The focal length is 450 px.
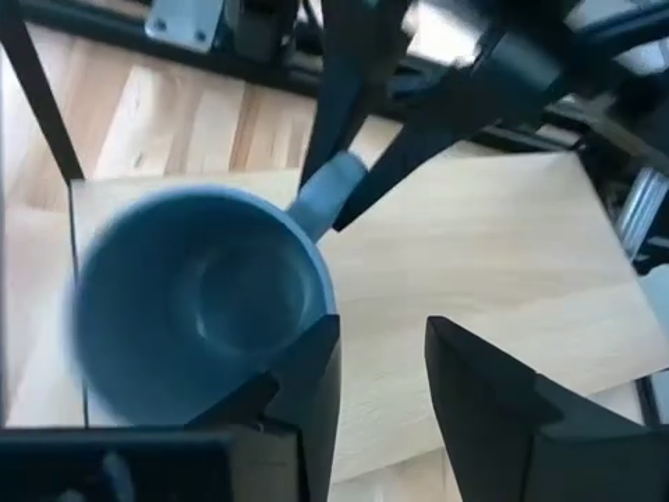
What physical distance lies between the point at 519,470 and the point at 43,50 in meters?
0.413

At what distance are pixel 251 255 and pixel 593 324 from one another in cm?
27.2

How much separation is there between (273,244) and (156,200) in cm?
5.6

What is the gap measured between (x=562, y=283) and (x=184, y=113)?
0.321m

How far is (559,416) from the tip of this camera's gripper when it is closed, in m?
0.053

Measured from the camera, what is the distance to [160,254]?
0.171m

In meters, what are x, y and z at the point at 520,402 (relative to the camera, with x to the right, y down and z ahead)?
(0.027, 0.022, 0.064)

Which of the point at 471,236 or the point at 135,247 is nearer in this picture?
the point at 135,247

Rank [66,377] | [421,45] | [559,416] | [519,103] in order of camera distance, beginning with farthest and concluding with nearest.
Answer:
[421,45] > [66,377] > [519,103] > [559,416]

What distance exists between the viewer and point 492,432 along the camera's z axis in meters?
0.068

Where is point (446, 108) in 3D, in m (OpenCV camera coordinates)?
(0.034, -0.043, 0.135)

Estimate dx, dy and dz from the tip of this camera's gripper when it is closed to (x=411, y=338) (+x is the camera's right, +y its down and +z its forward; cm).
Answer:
(3.7, 3.5, 17.5)

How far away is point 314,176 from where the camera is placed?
6.23 inches

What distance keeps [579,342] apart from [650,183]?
187mm

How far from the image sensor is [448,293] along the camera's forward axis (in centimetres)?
30.6

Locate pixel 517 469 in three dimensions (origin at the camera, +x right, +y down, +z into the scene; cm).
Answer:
(2.5, 3.0, 6.1)

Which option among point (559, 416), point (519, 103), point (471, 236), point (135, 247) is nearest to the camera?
point (559, 416)

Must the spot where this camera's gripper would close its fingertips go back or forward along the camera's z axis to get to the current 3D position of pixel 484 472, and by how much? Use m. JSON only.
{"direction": "back", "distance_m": 0.037}

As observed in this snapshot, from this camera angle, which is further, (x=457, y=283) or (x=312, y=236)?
(x=457, y=283)

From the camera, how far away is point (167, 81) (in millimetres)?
364

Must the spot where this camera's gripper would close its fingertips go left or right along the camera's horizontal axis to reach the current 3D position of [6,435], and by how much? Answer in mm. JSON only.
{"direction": "left", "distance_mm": 38}

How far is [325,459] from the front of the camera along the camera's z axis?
7.9cm

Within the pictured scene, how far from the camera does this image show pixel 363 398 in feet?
0.852

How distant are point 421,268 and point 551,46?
195 millimetres

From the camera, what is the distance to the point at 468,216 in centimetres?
34.0

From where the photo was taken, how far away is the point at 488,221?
0.344 meters

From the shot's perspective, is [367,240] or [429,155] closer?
[429,155]
